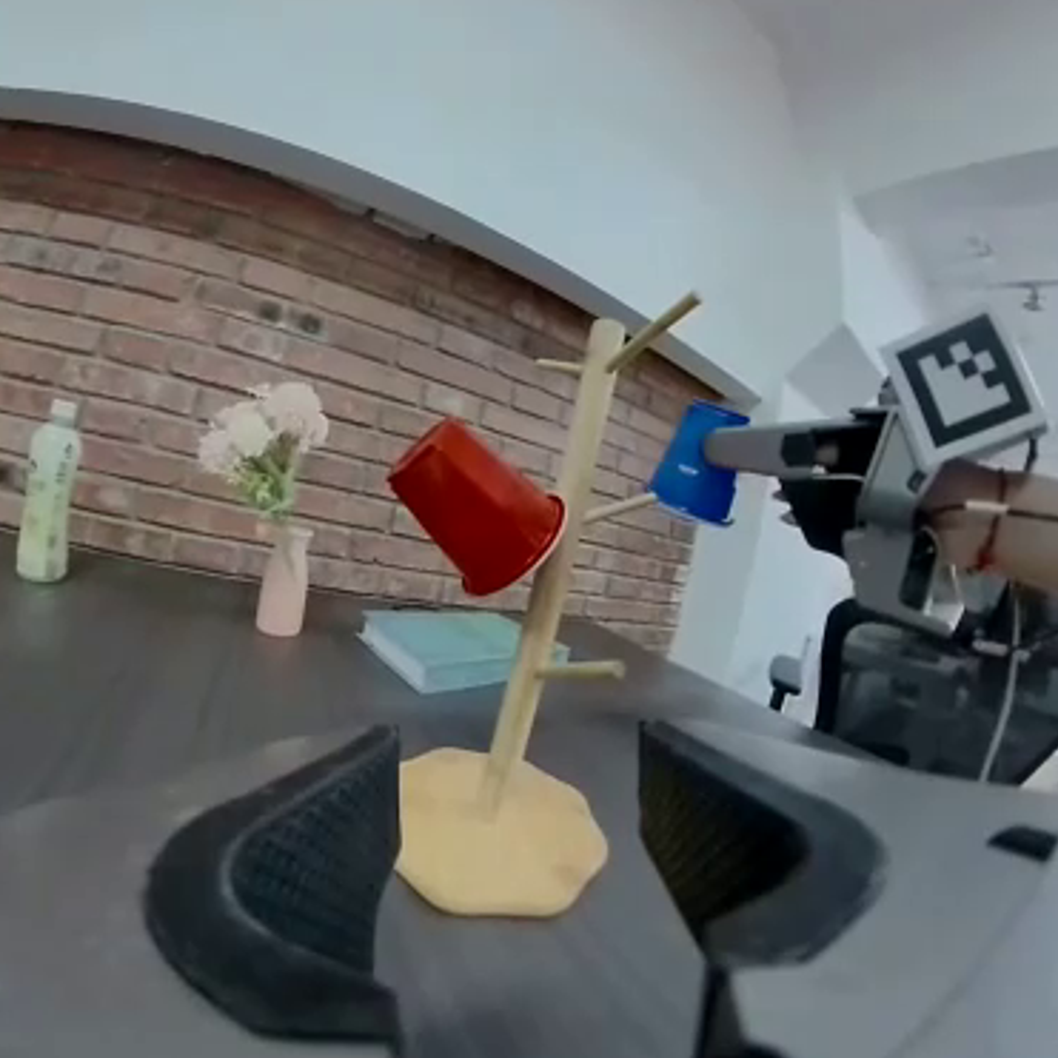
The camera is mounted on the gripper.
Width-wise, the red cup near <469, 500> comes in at 5.2 cm.
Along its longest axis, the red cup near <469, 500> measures 8.2 cm.
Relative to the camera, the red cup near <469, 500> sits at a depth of 20.2 cm.
